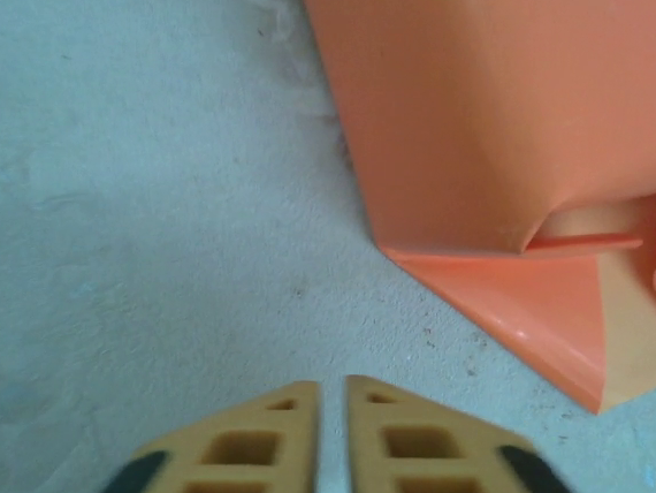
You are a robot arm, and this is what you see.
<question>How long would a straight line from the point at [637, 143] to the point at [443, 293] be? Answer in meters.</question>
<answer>about 0.074 metres</answer>
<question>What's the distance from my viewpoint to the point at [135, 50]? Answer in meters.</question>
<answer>about 0.128 metres</answer>
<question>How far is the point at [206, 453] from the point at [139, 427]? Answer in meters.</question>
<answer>about 0.058 metres</answer>
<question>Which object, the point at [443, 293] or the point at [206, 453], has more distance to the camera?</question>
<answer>the point at [443, 293]</answer>
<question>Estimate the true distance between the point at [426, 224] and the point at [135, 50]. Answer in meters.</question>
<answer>about 0.098 metres</answer>
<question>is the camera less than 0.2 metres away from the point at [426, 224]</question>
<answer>yes</answer>
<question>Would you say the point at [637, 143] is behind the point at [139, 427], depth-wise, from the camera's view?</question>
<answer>no</answer>
